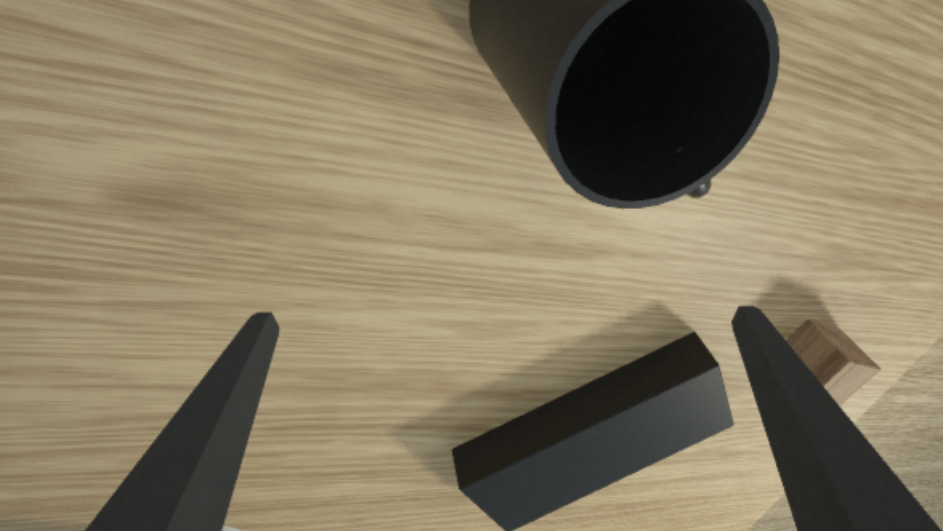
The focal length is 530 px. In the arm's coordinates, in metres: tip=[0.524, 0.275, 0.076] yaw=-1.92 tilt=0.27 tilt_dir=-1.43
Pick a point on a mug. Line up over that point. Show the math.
Mug: pixel (635, 69)
Spot straight below the gripper: (412, 52)
Gap right in the image ≈ 0.090 m
Gap up in the image ≈ -0.004 m
Image right, in the arm's axes = (cos(yaw), sin(yaw)) = (cos(-1.92), sin(-1.92)) = (-0.342, -0.940)
Image up, in the arm's axes = (-sin(yaw), cos(yaw)) = (0.940, -0.342)
Move = gap right × image right + gap up × image up = 0.090 × (-0.342, -0.940) + (-0.004) × (0.940, -0.342) = (-0.035, -0.083) m
New position = tip + move = (0.524, 0.275) + (-0.035, -0.083) = (0.489, 0.192) m
Length of the move = √((-0.035)² + (-0.083)²) = 0.090 m
Lined up before moving (within 0.02 m)? 0.090 ≥ 0.02, so no
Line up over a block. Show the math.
Block: pixel (833, 358)
Spot straight below the gripper: (412, 52)
Gap right in the image ≈ 0.287 m
Gap up in the image ≈ -0.252 m
Image right, in the arm's axes = (cos(yaw), sin(yaw)) = (cos(-1.92), sin(-1.92)) = (-0.342, -0.940)
Image up, in the arm's axes = (-sin(yaw), cos(yaw)) = (0.940, -0.342)
Move = gap right × image right + gap up × image up = 0.287 × (-0.342, -0.940) + (-0.252) × (0.940, -0.342) = (-0.335, -0.184) m
New position = tip + move = (0.524, 0.275) + (-0.335, -0.184) = (0.189, 0.091) m
Length of the move = √((-0.335)² + (-0.184)²) = 0.382 m
Lined up before moving (within 0.02 m)? 0.382 ≥ 0.02, so no
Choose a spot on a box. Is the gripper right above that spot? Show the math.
Box: pixel (595, 433)
Spot straight below the gripper: (412, 52)
Gap right in the image ≈ 0.097 m
Gap up in the image ≈ -0.279 m
Image right, in the arm's axes = (cos(yaw), sin(yaw)) = (cos(-1.92), sin(-1.92)) = (-0.342, -0.940)
Image up, in the arm's axes = (-sin(yaw), cos(yaw)) = (0.940, -0.342)
Move = gap right × image right + gap up × image up = 0.097 × (-0.342, -0.940) + (-0.279) × (0.940, -0.342) = (-0.295, 0.004) m
New position = tip + move = (0.524, 0.275) + (-0.295, 0.004) = (0.229, 0.279) m
Length of the move = √((-0.295)² + 0.004²) = 0.295 m
Lined up (within 0.02 m)? 0.295 ≥ 0.02, so no
